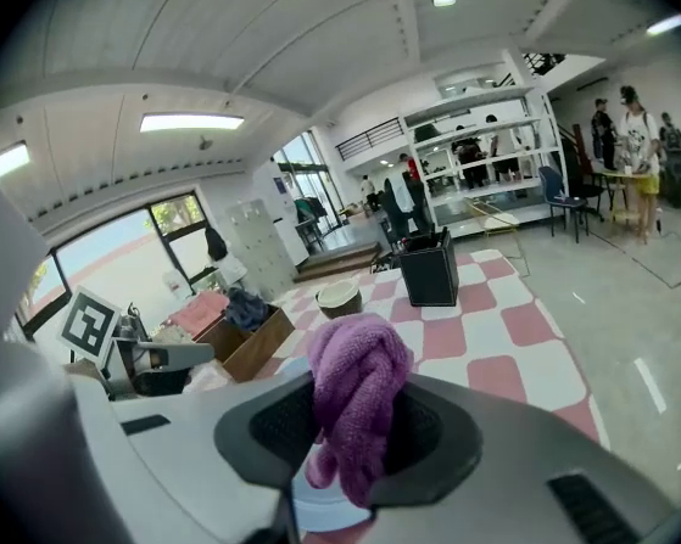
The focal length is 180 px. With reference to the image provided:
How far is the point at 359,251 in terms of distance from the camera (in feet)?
10.321

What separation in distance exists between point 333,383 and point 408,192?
197.5 cm

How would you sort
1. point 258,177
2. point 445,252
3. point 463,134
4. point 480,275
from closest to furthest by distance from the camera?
1. point 445,252
2. point 480,275
3. point 463,134
4. point 258,177

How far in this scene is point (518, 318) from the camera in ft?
0.657

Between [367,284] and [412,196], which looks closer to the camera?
[367,284]

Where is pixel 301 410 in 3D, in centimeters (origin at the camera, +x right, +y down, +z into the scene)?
(-2.0, 6.9, 7.8)

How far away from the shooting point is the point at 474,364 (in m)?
0.184

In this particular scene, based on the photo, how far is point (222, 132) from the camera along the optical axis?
226.3 cm

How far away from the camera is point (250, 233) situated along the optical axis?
121.74 inches

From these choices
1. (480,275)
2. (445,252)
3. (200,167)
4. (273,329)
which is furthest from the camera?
(200,167)

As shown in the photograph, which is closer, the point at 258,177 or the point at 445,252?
the point at 445,252

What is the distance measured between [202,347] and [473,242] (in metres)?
2.737

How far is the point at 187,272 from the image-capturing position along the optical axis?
2732 mm

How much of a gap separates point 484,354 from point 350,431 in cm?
22.1

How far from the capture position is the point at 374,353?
0.259ft

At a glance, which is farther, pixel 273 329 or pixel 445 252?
pixel 273 329

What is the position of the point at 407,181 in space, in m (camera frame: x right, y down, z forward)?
(0.669, -0.925, 1.706)

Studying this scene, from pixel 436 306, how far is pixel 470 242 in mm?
2409

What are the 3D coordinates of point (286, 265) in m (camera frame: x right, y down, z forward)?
(-1.064, -0.124, 3.609)

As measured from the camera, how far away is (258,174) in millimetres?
3763

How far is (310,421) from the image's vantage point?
0.083 metres

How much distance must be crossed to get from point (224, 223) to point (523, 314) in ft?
12.210

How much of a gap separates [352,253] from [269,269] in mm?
1536
